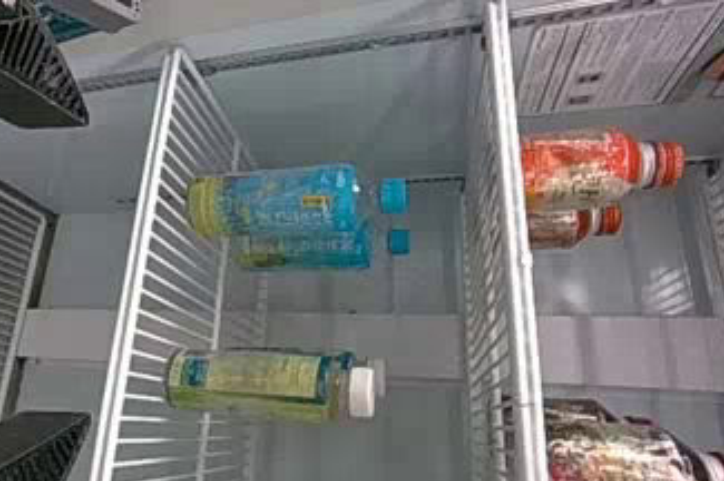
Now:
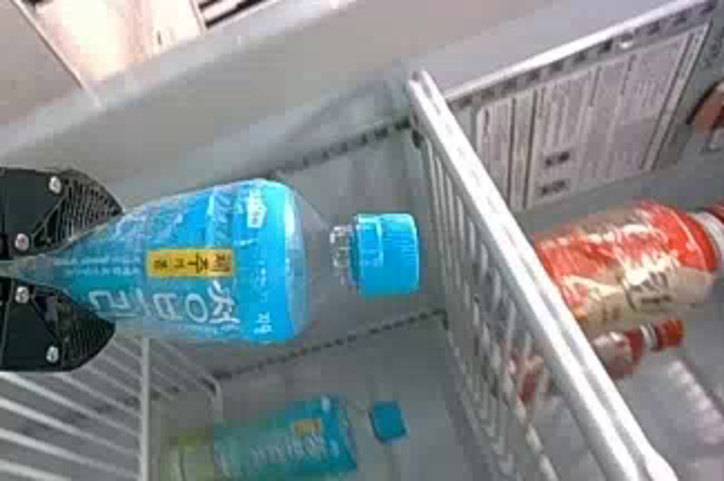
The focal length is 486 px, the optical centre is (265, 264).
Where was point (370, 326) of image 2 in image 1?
[404, 177]
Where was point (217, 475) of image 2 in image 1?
[274, 250]
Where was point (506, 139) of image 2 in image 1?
[553, 54]
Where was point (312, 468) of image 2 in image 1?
[339, 259]
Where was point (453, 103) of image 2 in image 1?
[519, 21]
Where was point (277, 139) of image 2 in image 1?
[381, 19]
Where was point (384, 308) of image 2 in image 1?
[418, 165]
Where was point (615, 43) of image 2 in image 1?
[658, 0]
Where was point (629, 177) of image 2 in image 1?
[642, 104]
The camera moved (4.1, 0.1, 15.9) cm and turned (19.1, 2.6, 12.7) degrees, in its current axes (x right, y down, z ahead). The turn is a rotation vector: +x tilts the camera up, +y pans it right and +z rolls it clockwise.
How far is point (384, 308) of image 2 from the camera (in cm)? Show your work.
Same point in image 1: (418, 165)
Lens distortion: small
Corrected for the turn = (418, 165) rotated by (-19.1, -2.6, -12.7) degrees = (384, 300)
Shift in y = 300 - 308 = -8 px, too small to triangulate
Depth by eye ≈ 51.5 cm
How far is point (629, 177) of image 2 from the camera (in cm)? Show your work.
Same point in image 1: (642, 104)
Lens distortion: small
Corrected for the turn = (642, 104) rotated by (-19.1, -2.6, -12.7) degrees = (560, 205)
Shift in x = 560 - 629 = -69 px
Pixels from centre = 560 - 265 = 295 px
Depth = (focal length × move right - pixels from centre × move ahead) / shift = (486 × 4.1 - 295 × 15.9) / (-69) = (1992.6 - 4690.5) / (-69) = -2697.9 / (-69) = 39.1 cm
